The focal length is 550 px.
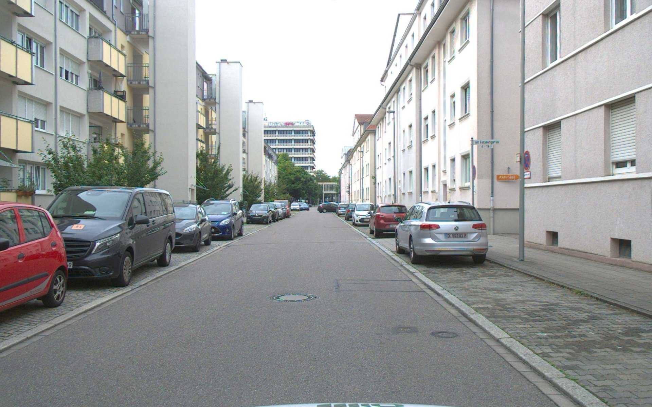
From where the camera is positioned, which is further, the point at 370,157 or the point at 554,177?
the point at 370,157

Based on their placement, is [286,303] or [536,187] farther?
[536,187]

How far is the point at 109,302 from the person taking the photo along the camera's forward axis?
872cm

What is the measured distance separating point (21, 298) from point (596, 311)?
768 cm

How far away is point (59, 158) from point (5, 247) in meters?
18.3

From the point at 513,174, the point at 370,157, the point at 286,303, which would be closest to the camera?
the point at 286,303

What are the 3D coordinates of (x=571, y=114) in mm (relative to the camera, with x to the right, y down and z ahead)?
(6000, -2049, 13711)

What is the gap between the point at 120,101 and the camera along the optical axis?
33018 millimetres

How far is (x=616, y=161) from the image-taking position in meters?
12.0

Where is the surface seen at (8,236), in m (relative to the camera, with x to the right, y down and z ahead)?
(-4.32, 0.46, 7.33)

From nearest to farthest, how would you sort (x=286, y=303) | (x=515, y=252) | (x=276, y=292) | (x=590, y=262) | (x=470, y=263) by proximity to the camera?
(x=286, y=303)
(x=276, y=292)
(x=590, y=262)
(x=470, y=263)
(x=515, y=252)

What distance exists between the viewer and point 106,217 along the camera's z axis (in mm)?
10713

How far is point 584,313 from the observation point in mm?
7237

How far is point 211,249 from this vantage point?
58.6ft

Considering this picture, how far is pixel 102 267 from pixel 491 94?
17825 mm

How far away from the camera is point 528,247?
52.2 feet

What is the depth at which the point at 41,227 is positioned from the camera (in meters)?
8.06

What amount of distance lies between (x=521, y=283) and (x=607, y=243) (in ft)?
11.1

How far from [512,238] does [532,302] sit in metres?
12.5

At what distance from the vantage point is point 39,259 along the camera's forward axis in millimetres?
7718

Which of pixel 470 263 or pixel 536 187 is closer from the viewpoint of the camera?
pixel 470 263

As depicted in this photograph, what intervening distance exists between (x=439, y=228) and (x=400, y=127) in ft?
99.5

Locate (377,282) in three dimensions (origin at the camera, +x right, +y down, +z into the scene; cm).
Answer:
(88, 147, 1033)
